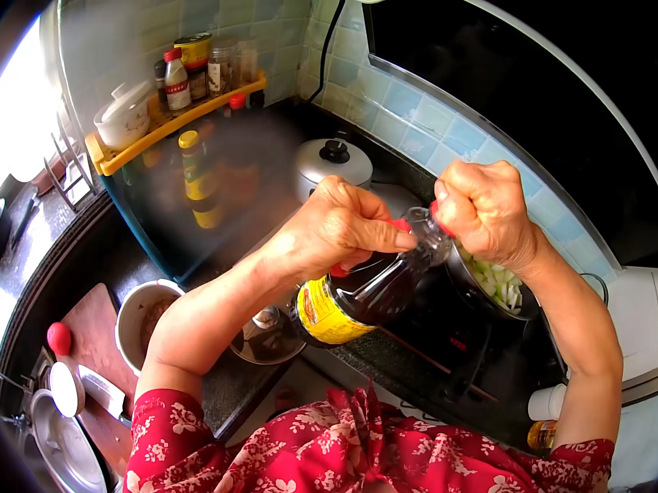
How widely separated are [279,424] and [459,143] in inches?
27.71

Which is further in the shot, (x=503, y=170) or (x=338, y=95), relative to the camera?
(x=338, y=95)

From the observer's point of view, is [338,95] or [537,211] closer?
[537,211]

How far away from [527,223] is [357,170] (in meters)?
0.481

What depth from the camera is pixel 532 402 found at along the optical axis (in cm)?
45.3

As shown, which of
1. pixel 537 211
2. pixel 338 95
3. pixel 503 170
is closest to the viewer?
pixel 503 170

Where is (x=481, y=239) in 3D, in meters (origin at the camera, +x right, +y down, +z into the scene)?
(0.101, -0.005, 0.146)

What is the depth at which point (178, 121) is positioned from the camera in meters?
0.328

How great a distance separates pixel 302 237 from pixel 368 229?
46 millimetres

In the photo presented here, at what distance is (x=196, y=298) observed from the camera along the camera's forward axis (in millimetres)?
208

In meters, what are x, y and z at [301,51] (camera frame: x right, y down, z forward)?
(-0.101, -0.614, 0.617)

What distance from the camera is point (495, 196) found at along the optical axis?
0.132 meters

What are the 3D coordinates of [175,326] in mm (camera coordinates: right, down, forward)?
(-149, 76, 203)

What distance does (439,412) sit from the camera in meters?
0.439

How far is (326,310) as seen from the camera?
25.4 cm

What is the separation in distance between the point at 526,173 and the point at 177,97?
80.2 cm

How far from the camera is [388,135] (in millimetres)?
692

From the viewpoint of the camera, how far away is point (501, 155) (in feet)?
1.663

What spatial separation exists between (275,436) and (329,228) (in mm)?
186

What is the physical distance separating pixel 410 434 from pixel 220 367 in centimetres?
39.5

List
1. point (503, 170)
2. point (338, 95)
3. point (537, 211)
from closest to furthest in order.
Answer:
point (503, 170) → point (537, 211) → point (338, 95)

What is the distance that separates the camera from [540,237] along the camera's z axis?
0.519 feet
